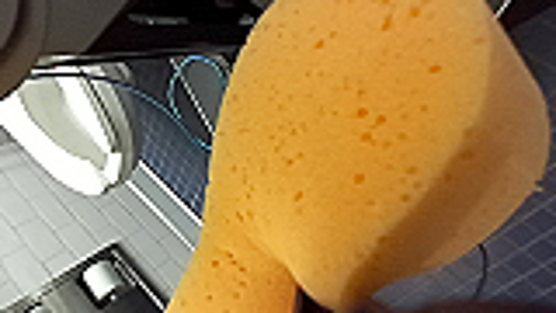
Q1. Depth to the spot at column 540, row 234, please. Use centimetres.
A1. 67.7 cm.

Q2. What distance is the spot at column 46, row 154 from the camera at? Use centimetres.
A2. 78.1 cm.

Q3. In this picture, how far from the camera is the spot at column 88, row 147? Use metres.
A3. 0.778 m.

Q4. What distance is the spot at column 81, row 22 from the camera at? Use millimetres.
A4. 167 mm.

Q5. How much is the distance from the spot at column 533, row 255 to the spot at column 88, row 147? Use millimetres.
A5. 1106 mm.

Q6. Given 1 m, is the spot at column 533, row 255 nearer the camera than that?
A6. Yep.

